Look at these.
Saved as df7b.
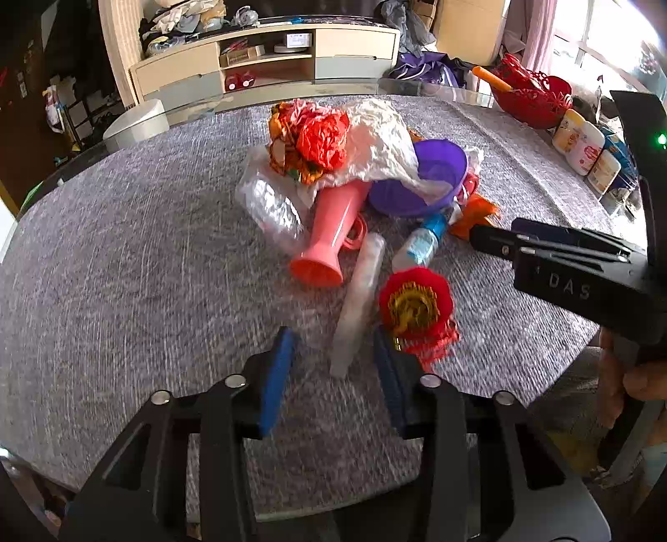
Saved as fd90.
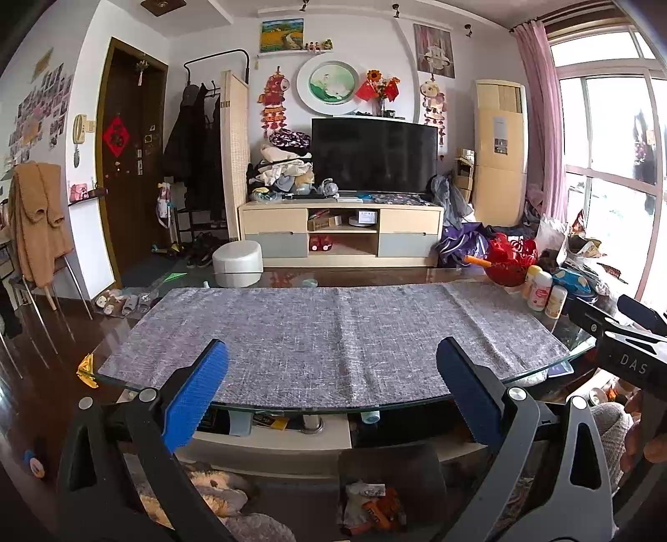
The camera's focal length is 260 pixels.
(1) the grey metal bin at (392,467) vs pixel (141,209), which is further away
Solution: pixel (141,209)
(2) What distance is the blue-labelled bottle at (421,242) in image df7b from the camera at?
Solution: about 14.3 centimeters
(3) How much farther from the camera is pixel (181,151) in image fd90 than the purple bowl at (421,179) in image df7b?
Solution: 162.8 centimeters
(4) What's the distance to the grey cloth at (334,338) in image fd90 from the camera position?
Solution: about 49.9 centimeters
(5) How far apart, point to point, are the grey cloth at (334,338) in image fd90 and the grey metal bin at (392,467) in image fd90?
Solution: about 28.8 centimeters
